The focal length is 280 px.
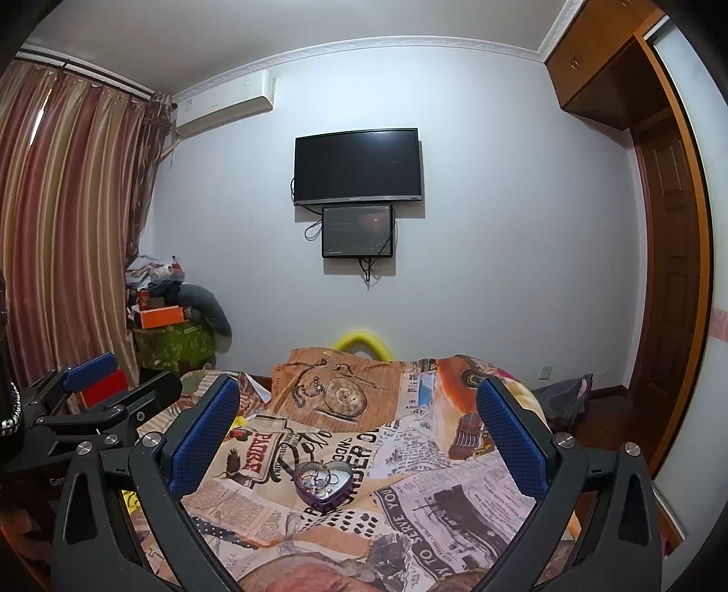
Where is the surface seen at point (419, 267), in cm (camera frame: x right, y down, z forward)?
(36.5, -19.0, 154.5)

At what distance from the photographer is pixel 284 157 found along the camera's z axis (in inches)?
62.34

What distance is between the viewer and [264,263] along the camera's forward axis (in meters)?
1.70

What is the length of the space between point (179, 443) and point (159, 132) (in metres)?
2.59

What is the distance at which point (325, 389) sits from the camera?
782mm

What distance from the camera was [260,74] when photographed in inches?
54.26

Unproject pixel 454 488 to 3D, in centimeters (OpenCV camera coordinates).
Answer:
(16.1, 30.3, 35.8)

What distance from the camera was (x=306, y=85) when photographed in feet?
4.85

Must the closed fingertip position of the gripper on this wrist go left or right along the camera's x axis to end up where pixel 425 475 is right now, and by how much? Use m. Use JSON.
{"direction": "right", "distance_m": 0.116}

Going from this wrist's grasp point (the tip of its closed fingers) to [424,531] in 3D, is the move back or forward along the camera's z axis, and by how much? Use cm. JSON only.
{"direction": "forward", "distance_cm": 14.1}

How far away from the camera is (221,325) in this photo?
5.652 feet

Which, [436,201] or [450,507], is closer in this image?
[450,507]

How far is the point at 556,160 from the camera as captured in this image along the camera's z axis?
1.27m

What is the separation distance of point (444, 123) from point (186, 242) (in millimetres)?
1935

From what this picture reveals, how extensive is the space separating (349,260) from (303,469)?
1.30 m

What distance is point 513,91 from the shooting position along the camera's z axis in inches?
48.88

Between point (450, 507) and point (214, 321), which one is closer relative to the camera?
point (450, 507)

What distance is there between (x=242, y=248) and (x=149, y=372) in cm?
107.6

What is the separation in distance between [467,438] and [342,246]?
47.19 inches

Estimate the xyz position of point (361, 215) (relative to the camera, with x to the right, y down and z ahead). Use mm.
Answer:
(39, -464, 1486)

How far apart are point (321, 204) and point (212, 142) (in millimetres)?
1067

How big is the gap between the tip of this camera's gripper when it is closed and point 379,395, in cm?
75.1

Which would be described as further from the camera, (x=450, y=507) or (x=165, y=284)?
(x=165, y=284)

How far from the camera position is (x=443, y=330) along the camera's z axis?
157.5 cm

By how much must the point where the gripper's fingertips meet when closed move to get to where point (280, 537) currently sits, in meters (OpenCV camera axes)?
(-0.107, 0.299, 0.154)
